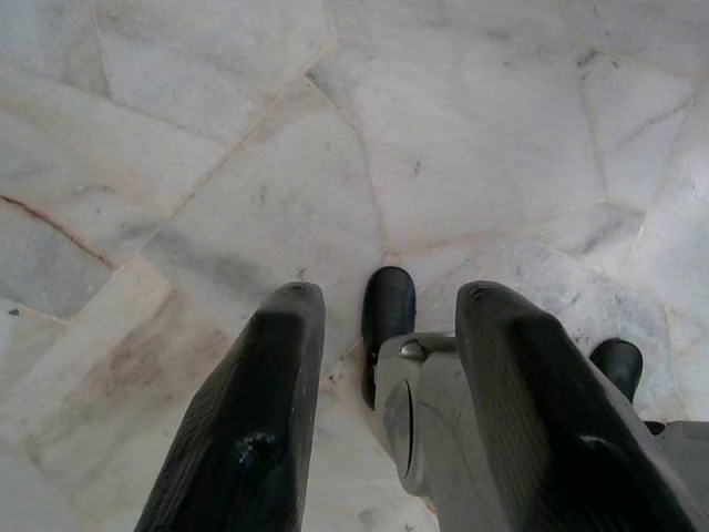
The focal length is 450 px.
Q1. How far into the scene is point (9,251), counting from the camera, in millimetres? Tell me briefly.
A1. 652 mm from the camera.

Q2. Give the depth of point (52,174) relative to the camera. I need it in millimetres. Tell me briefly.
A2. Approximately 649 mm.

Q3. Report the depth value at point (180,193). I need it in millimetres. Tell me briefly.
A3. Estimated at 644 mm.

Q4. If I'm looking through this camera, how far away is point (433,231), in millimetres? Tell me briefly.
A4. Close to 644 mm.

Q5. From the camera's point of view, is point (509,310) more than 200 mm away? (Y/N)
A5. N

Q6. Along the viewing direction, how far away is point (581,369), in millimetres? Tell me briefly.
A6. The camera is 63 mm from point (581,369).

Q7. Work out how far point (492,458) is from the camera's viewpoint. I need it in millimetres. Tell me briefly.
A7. The camera is 77 mm from point (492,458).

